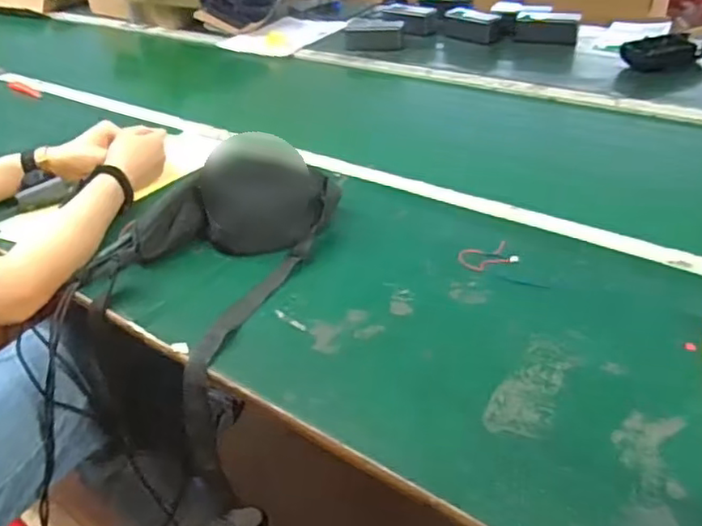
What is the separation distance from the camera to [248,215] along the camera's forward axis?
0.78 m

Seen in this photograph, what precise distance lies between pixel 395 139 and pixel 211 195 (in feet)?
2.84

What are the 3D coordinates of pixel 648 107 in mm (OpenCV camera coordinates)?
(501, -264, 1087)

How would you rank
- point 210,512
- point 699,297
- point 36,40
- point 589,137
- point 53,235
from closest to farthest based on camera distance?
point 699,297 → point 53,235 → point 210,512 → point 589,137 → point 36,40

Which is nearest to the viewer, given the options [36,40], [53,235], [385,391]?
[385,391]

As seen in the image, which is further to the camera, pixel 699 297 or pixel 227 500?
pixel 227 500

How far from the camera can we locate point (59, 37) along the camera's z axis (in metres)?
2.08

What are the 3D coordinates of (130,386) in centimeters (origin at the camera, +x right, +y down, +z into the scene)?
(-37.5, 21.0, 104.9)

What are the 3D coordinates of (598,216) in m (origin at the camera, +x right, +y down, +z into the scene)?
(0.578, -0.109, 1.501)

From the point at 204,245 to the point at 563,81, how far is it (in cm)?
96.9

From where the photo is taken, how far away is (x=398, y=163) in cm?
158.1

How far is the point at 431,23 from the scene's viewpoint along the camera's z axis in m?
1.56

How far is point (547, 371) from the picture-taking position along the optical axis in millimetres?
584

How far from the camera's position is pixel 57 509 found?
4.013 feet

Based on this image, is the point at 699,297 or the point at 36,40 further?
the point at 36,40

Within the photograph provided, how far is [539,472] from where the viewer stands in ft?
1.64

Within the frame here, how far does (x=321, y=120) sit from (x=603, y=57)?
655 mm

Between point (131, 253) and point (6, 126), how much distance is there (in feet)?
2.62

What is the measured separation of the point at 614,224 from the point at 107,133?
3.733 ft

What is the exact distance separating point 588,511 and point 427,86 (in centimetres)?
115.1

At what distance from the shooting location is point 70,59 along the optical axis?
2.07 m

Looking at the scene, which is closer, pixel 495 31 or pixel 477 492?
pixel 477 492

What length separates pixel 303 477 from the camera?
1.30 m
